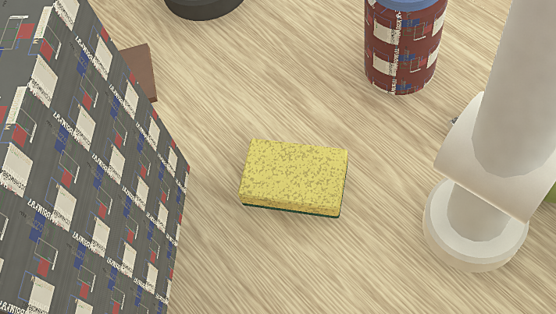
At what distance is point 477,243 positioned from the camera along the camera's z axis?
0.496 meters

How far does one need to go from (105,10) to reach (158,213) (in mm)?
328

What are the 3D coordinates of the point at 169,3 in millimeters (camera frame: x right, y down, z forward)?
(-126, -180, 678)

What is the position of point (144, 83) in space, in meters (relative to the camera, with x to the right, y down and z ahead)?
(-0.149, -0.082, 0.647)

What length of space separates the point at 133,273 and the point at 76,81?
170mm

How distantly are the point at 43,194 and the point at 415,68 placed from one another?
0.367 m

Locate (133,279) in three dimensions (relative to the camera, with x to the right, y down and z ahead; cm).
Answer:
(-11.4, 9.6, 46.0)

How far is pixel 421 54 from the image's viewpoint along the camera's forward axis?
545mm

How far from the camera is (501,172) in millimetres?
375

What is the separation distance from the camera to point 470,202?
1.444ft

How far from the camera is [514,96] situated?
297mm

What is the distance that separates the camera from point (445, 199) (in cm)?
51.7

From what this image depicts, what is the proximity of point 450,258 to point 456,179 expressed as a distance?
12.3 centimetres

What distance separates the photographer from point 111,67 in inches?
16.27

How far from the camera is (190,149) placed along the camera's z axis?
0.613m

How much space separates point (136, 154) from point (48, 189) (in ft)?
0.429

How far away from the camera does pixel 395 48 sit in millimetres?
534
